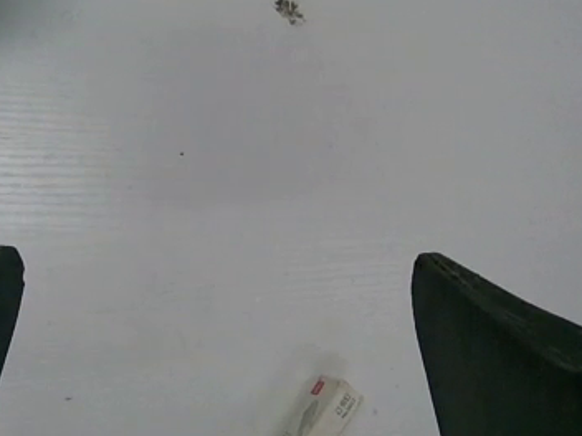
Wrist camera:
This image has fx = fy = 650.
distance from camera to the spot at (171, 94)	36.0 centimetres
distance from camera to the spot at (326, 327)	37.0 centimetres
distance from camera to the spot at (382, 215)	39.4 centimetres
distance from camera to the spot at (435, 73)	42.3 centimetres
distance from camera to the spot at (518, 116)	44.0 centimetres
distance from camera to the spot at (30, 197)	32.5 centimetres
